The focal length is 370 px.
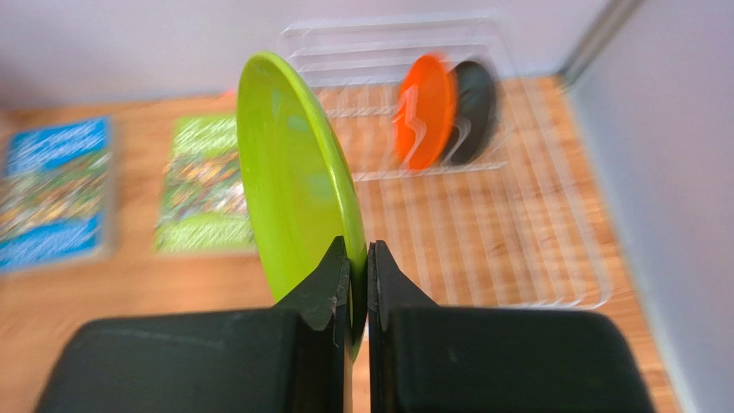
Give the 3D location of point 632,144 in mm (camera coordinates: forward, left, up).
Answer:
(515, -380, 85)

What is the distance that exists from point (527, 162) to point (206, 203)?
1.482 feet

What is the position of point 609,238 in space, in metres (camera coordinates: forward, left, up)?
(0.500, -0.338, -0.045)

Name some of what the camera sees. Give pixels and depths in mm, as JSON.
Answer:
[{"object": "dark teal-black round plate", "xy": [472, 108], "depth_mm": 460}, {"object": "lime green round plate", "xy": [293, 172], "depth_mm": 194}, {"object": "orange round plate", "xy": [424, 112], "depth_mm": 458}]

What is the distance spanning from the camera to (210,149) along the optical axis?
0.501m

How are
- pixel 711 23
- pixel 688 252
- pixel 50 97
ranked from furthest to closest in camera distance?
pixel 50 97
pixel 688 252
pixel 711 23

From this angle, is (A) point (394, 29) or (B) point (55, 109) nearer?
(A) point (394, 29)

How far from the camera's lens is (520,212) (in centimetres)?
50.9

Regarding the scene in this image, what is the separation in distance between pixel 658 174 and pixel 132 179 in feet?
2.311

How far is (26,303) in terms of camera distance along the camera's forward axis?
1.451 feet

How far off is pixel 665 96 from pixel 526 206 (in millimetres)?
212

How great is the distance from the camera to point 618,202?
528 mm

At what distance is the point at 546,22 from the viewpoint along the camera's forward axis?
0.531 meters

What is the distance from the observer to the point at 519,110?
574mm

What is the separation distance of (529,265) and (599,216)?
5.21 inches

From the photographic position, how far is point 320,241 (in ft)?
0.602

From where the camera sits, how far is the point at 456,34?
1.745ft

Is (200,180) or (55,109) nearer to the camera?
(200,180)
